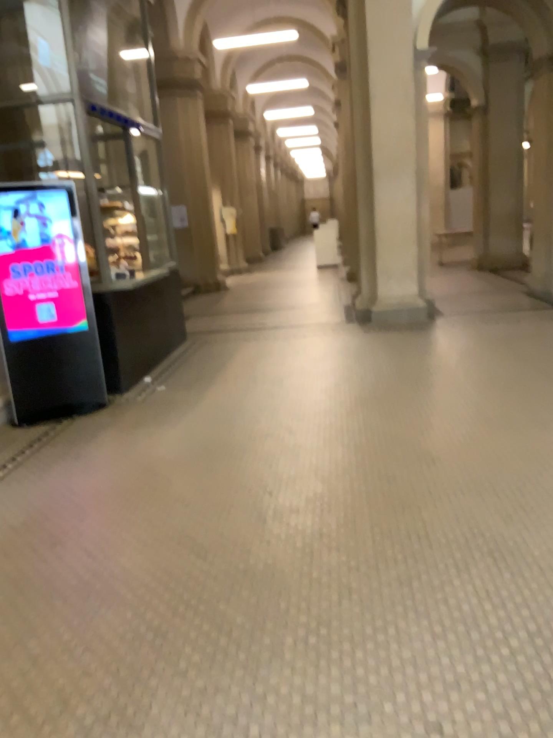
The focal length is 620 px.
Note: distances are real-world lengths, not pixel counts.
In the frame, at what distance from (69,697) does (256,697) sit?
603 millimetres

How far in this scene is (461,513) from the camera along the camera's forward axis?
9.55ft

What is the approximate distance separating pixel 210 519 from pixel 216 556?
0.36 metres

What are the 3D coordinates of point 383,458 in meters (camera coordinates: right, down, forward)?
(0.62, 0.54, 3.62)

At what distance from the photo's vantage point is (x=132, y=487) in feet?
11.6

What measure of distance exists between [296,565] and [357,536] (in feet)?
1.12

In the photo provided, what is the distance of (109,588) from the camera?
2.55 metres

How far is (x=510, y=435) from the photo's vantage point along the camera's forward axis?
3846mm

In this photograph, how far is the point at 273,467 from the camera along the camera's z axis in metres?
3.65

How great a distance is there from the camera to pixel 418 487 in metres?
3.22

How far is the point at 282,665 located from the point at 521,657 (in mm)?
769

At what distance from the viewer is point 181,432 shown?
436cm

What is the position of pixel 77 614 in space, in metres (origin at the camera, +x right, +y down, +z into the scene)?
(-0.78, 0.96, 2.39)

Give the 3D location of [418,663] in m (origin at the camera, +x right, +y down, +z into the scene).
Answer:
(0.45, 0.95, 1.99)

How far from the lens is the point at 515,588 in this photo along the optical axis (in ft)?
7.64

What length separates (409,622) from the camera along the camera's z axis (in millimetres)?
2178

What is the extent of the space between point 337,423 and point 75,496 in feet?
5.82
